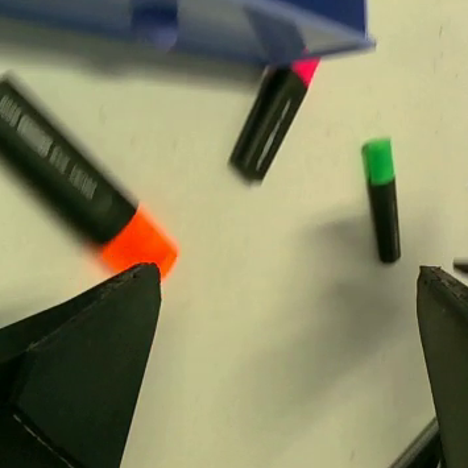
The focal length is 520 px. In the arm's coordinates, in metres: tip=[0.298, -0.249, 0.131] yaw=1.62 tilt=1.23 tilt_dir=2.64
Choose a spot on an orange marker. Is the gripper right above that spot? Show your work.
Orange marker: at (70, 175)
Going straight down, the gripper lands at: (59, 267)
Offset right in the picture: about -0.005 m (measured parallel to the ground, though from here the point appears right of the landing spot)
Offset up in the picture: about 0.036 m
Picture right, in the arm's axes = (cos(yaw), sin(yaw)) = (cos(1.62), sin(1.62)) = (-0.049, 0.999)
Picture up, in the arm's axes = (-sin(yaw), cos(yaw)) = (-0.999, -0.049)
Move = offset right * picture right + offset up * picture up = -0.005 * (-0.049, 0.999) + 0.036 * (-0.999, -0.049) = (-0.036, -0.007) m
Goal = tip + move = (0.298, -0.249) + (-0.036, -0.007) = (0.262, -0.256) m
Length of the move = sqrt((-0.036)^2 + (-0.007)^2) = 0.037 m
Lined up (within 0.02 m)? 0.037 >= 0.02, so no
